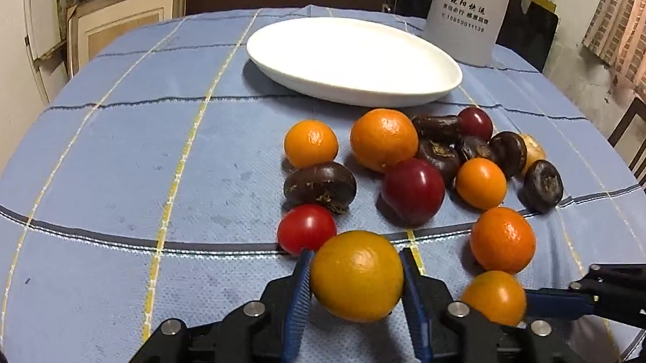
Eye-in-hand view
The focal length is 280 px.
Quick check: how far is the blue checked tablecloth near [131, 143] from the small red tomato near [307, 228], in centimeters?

Approximately 18.9 cm.

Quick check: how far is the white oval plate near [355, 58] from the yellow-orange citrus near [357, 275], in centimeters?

Approximately 31.9 cm.

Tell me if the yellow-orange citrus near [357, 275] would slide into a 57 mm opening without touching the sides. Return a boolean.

true

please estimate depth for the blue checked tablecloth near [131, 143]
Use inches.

7.4 in.

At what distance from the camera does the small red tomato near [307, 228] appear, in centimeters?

Somewhere near 14.0 cm.

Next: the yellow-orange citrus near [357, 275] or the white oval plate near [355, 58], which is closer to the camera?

Going with the yellow-orange citrus.

